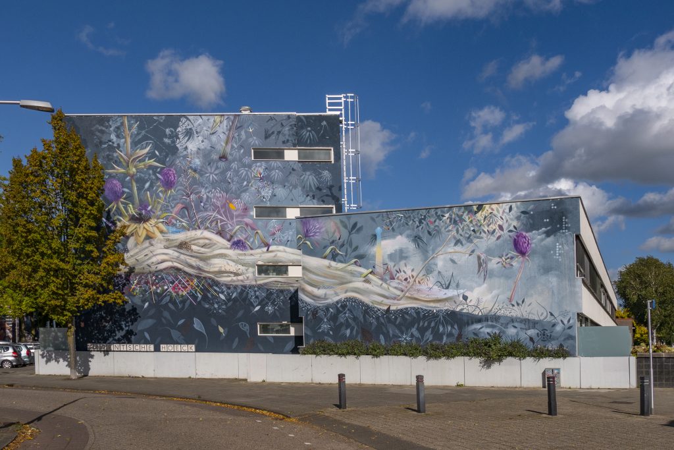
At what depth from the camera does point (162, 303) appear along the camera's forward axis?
31766 mm

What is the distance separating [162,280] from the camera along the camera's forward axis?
104 feet

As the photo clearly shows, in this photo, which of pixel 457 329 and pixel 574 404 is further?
pixel 457 329

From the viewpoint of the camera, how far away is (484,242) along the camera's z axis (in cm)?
2528

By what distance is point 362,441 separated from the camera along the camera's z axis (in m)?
13.1

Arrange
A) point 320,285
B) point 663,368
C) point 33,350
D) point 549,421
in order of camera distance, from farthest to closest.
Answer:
point 33,350
point 320,285
point 663,368
point 549,421

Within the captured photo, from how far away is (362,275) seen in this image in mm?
26953

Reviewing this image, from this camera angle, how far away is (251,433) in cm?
1399

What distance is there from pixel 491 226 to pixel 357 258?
5865 millimetres

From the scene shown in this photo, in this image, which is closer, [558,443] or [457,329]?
[558,443]

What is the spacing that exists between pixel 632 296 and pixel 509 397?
57990 millimetres

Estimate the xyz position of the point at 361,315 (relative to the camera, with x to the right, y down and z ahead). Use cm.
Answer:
(105, 387, 2669)

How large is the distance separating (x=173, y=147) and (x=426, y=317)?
15.9 m

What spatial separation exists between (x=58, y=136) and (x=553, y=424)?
23507 millimetres

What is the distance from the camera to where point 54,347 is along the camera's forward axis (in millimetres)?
32500

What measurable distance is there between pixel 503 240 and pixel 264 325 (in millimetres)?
13046

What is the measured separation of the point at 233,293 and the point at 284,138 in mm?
8392

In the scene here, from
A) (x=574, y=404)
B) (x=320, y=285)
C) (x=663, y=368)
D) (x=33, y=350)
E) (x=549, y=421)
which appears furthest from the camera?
(x=33, y=350)

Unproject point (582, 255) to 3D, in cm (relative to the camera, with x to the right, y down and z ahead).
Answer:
(1065, 131, 2717)

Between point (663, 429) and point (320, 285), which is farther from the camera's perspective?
point (320, 285)

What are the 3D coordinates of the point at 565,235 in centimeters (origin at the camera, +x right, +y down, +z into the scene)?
(882, 41, 2423)

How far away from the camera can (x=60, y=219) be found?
27.4 meters

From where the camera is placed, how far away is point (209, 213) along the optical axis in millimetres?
32062
